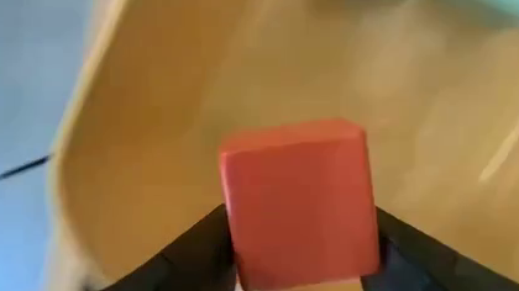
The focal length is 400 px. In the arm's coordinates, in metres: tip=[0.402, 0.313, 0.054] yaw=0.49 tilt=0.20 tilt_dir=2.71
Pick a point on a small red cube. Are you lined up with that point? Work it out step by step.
Small red cube: at (300, 202)
Spot straight below the gripper: (300, 223)
Gap right in the image ≈ 0.001 m
Gap up in the image ≈ 0.014 m
Image right, in the arm's axes = (cos(yaw), sin(yaw)) = (cos(0.49), sin(0.49)) = (0.882, 0.471)
Image up, in the arm's axes = (-sin(yaw), cos(yaw)) = (-0.471, 0.882)
Move = gap right × image right + gap up × image up = 0.001 × (0.882, 0.471) + 0.014 × (-0.471, 0.882) = (-0.006, 0.013) m
Goal = tip + move = (0.402, 0.313) + (-0.006, 0.013) = (0.396, 0.326) m
Distance to move = √((-0.006)² + 0.013²) = 0.014 m
Lined up (within 0.02 m)? 0.014 < 0.02, so yes
